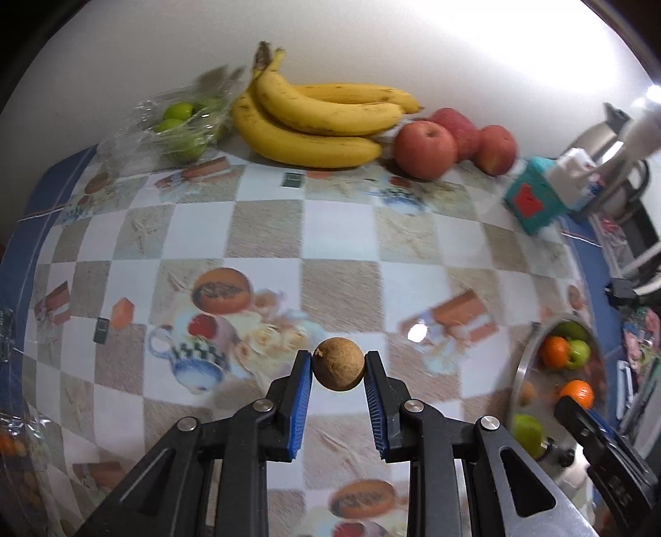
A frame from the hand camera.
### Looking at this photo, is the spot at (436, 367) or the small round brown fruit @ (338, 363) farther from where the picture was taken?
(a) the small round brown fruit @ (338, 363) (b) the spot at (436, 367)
b

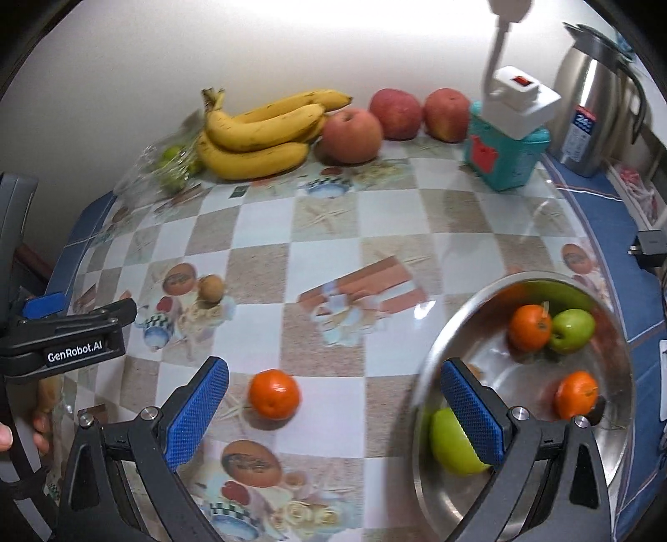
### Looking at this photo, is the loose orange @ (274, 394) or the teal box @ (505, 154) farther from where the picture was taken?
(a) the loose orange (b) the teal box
b

